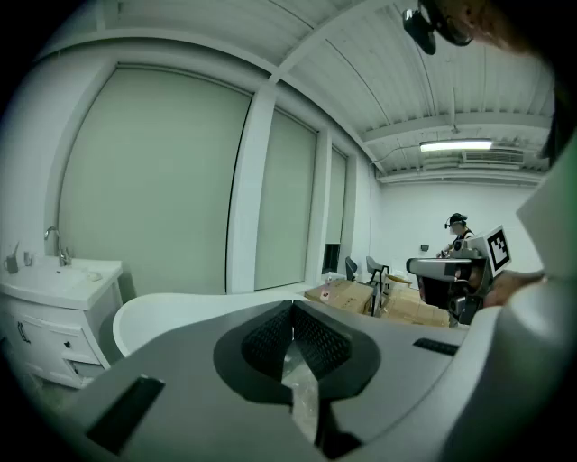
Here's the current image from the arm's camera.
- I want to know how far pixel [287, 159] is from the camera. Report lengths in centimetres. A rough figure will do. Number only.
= 157
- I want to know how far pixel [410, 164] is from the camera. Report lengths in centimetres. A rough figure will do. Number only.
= 249
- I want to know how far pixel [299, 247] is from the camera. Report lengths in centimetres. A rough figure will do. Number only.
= 181
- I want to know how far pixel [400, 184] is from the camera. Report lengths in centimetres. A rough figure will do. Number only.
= 290
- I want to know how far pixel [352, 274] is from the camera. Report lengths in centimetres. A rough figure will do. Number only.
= 172
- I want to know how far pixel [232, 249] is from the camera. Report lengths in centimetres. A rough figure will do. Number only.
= 111
